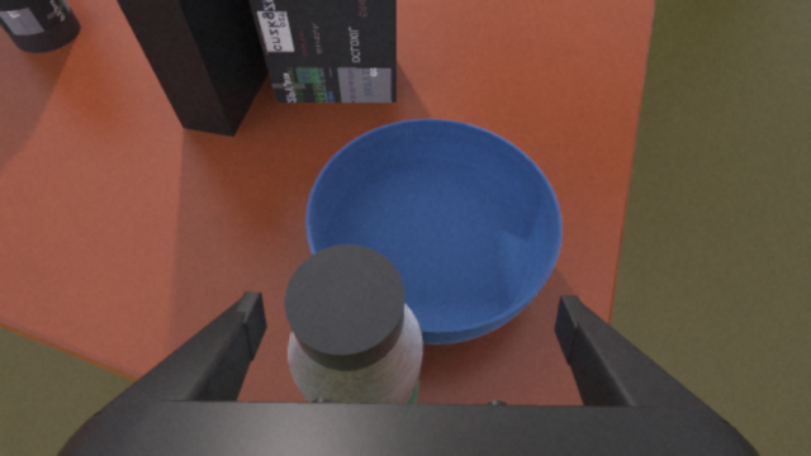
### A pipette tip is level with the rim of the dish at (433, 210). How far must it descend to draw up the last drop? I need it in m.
0.032 meters

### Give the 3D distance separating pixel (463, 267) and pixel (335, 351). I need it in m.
0.145 meters

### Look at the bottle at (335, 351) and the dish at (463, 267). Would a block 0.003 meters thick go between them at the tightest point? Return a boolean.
true

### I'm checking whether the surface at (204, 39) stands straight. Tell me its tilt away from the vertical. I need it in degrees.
0°

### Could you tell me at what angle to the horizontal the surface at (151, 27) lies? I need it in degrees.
90°

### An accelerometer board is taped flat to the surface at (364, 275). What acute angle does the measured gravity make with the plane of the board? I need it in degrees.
90°

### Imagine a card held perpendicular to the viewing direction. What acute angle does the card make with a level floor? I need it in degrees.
32°

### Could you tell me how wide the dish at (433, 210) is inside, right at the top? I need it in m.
0.117 meters

